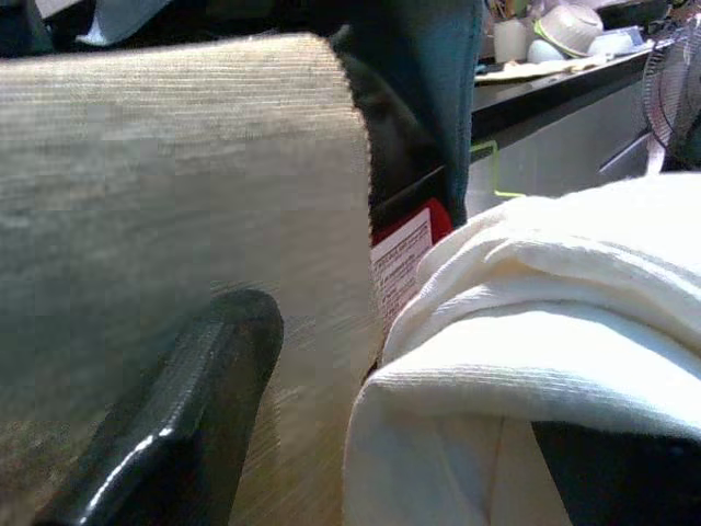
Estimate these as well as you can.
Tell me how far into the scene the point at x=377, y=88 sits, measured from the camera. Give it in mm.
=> 163 millimeters
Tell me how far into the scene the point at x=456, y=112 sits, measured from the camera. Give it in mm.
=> 205 millimeters
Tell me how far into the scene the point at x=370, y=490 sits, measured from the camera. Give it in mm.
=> 100 millimeters
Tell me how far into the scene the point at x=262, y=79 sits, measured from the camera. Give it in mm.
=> 108 millimeters
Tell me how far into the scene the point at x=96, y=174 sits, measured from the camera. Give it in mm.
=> 80 millimeters
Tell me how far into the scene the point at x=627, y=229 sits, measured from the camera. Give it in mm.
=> 71 millimeters
